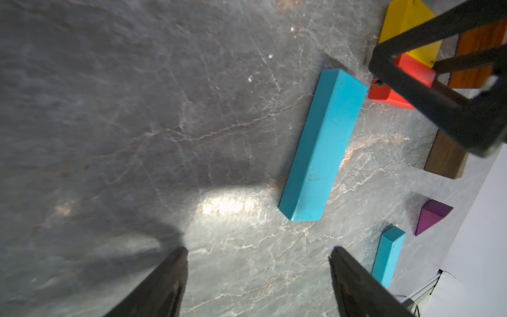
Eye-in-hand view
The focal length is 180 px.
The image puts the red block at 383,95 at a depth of 0.124m.
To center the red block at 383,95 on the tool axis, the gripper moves 0.088m right and 0.068m up.
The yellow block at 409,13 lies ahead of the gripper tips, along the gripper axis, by 0.075m.
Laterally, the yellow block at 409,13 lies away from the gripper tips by 0.097m right.
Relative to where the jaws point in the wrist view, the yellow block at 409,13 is 0.112m up.
